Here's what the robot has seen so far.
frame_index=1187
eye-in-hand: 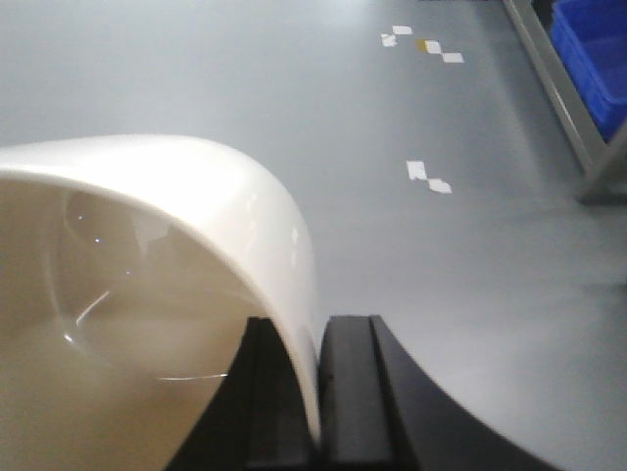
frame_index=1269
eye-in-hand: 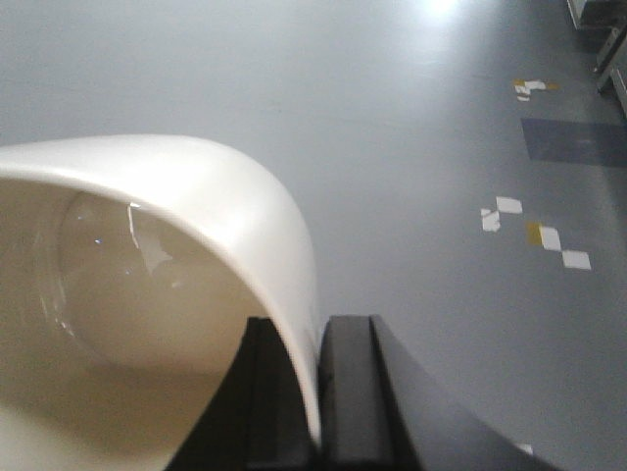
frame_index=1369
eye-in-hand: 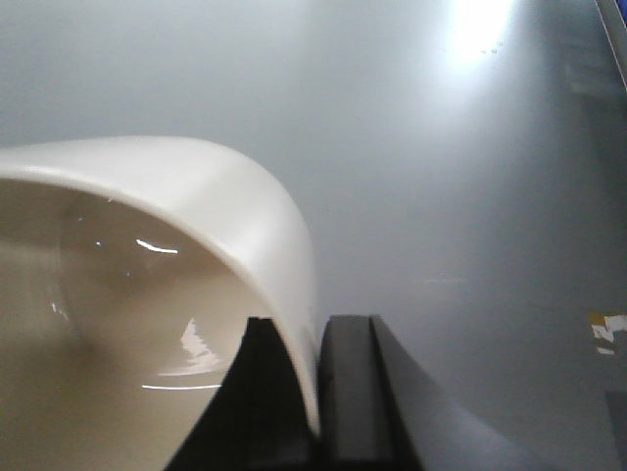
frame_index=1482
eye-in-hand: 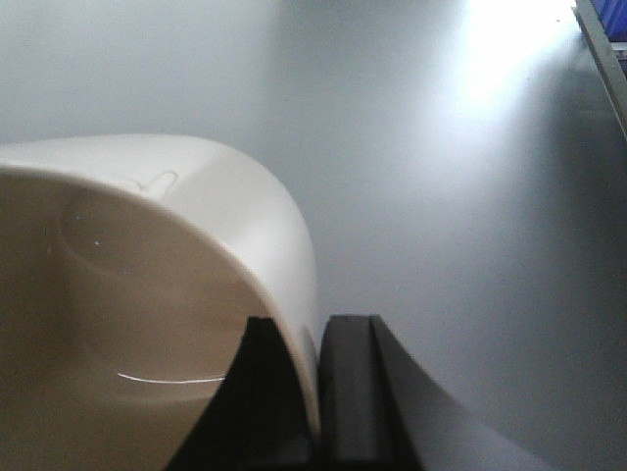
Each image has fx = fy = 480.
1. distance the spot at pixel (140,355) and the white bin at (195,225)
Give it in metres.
Approx. 0.11 m
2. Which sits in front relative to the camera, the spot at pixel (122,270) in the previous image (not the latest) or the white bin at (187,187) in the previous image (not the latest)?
The white bin at (187,187) in the previous image (not the latest)
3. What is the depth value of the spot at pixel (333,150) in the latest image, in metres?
Approx. 1.49 m
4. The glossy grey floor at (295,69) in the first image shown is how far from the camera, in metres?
Approx. 1.66 m
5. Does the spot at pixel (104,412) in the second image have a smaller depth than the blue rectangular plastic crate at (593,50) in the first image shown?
Yes
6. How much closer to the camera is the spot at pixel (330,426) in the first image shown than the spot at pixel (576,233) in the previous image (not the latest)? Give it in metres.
1.31 m
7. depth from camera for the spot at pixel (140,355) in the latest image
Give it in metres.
Approx. 0.18 m
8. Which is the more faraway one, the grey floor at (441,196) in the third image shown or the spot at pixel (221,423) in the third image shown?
The grey floor at (441,196) in the third image shown
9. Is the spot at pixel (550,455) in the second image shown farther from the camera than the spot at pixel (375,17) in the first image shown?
No
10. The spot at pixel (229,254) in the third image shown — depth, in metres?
Approx. 0.09 m
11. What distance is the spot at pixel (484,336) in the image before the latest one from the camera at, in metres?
Approx. 1.20 m
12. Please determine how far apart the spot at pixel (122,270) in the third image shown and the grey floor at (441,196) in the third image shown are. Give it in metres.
Approx. 1.00 m
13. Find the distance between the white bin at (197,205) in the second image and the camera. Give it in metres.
Approx. 0.10 m
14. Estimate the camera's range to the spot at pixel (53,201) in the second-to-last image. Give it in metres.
Approx. 0.14 m
